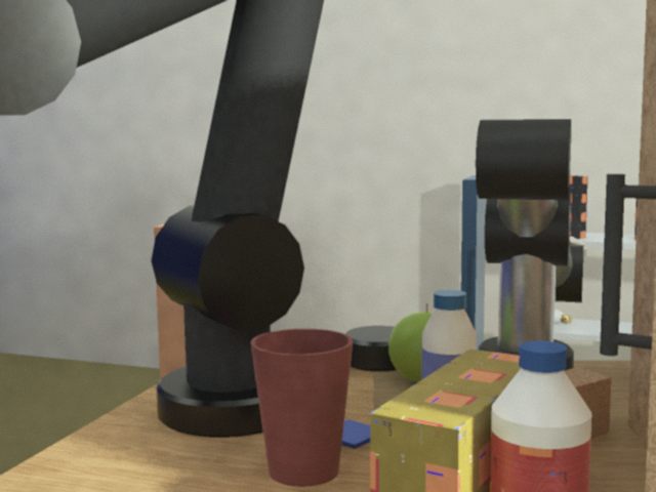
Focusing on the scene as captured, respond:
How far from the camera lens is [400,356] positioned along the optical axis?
0.909 meters

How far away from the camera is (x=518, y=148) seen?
2.633 ft

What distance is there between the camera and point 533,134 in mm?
803

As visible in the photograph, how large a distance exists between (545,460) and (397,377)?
1.395 feet

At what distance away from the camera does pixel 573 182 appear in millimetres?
2473

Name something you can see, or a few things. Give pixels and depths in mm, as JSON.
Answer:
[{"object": "cup", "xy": [302, 402], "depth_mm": 663}, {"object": "bottle", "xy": [540, 426], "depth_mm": 530}, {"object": "box", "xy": [441, 427], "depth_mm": 537}]

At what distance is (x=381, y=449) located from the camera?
0.562 meters

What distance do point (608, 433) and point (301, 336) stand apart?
0.979 feet

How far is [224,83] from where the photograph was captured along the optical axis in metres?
0.804

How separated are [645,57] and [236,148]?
0.372m

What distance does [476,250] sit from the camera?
291.8cm

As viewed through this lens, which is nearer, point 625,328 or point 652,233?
point 652,233

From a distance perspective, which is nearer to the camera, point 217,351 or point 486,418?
point 486,418

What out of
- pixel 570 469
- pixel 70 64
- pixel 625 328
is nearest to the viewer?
pixel 570 469

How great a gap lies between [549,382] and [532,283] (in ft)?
1.236

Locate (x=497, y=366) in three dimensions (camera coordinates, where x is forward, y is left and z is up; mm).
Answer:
(661, -131, -93)

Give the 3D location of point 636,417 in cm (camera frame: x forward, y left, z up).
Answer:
(77.7, -28.0, -15.6)

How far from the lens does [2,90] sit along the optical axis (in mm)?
603
